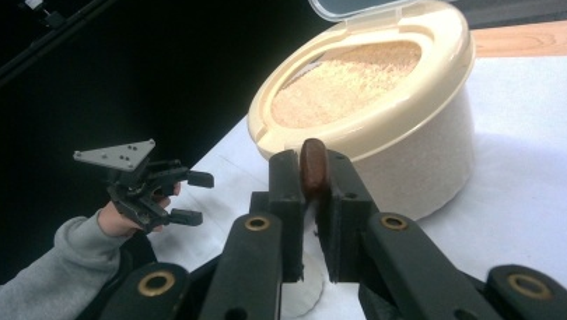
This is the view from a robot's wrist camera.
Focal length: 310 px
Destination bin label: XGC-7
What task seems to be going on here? Possibly scooping from the tub.
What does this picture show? It shows a gripper holding a brown object near an open tub of tan, grainy material, with a person's hand holding a second gripper off to the left.
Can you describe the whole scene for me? A black gripper holds a narrow brown object in front of an open, cream-rimmed tub filled with a tan, grainy material. The tub sits on a white surface, and on the left a hand in a grey sleeve holds another black gripper. The background behind that hand is very dark.
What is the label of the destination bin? The destination bin label is XGC-7.
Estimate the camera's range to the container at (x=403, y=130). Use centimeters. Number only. 19.9
